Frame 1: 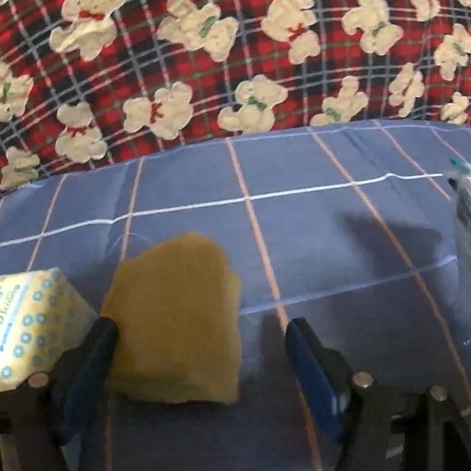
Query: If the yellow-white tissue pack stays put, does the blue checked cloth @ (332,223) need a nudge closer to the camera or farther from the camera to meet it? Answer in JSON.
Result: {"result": "closer"}
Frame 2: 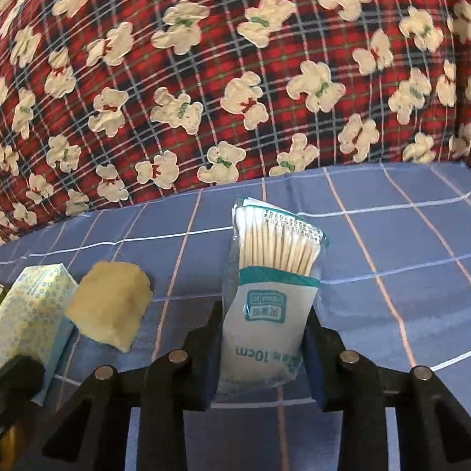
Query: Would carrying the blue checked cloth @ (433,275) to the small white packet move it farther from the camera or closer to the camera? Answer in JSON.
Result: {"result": "closer"}
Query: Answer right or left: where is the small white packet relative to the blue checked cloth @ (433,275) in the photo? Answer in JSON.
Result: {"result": "left"}
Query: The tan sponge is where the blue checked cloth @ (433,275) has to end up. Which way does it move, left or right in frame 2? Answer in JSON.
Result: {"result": "left"}
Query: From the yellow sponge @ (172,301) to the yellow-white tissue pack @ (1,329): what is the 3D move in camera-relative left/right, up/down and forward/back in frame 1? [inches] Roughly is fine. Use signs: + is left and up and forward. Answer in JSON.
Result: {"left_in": 3, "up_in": 0, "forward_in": -1}
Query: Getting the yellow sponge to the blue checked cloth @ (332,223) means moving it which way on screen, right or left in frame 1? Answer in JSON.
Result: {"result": "right"}
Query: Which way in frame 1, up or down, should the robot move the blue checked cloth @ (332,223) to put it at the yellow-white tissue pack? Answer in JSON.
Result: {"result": "down"}
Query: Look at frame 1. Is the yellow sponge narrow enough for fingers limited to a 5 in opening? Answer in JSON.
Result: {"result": true}
